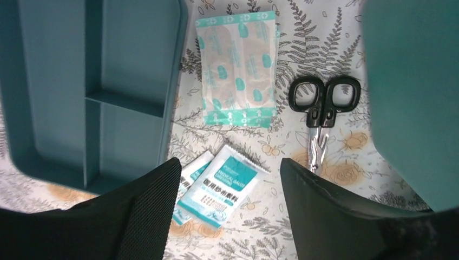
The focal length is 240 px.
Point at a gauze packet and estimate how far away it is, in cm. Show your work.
Pixel: (236, 37)
Edge pixels: (235, 14), (244, 126)
Span in the image = √((244 - 235)² + (126 - 14)²) = 112 px
Real span ≈ 9.7 cm
Distance = focal length × real span / span in the image = 240 × 9.7 / 112 = 20.8 cm
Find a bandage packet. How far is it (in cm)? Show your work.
Pixel: (227, 181)
Edge pixels: (202, 173), (240, 204)
Span in the image = √((240 - 202)² + (204 - 173)²) = 49 px
Real span ≈ 5.6 cm
Distance = focal length × real span / span in the image = 240 × 5.6 / 49 = 27.4 cm
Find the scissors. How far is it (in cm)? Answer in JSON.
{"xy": [322, 110], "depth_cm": 21.4}
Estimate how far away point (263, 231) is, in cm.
28.5
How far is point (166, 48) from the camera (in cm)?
20.6
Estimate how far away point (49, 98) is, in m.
0.237
